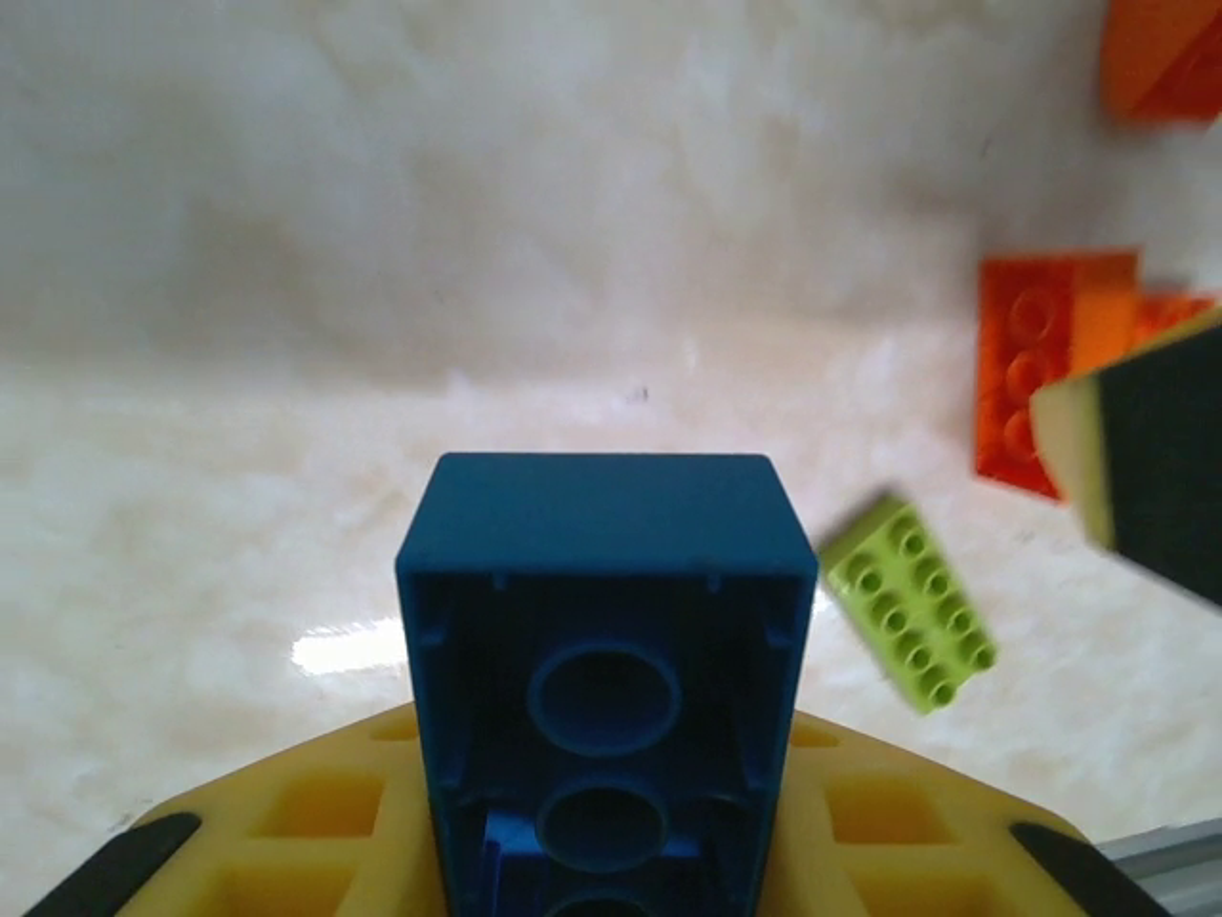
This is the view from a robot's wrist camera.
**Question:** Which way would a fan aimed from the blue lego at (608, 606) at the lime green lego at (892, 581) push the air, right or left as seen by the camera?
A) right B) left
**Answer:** A)

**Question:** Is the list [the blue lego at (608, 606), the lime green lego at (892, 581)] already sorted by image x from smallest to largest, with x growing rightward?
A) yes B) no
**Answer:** A)

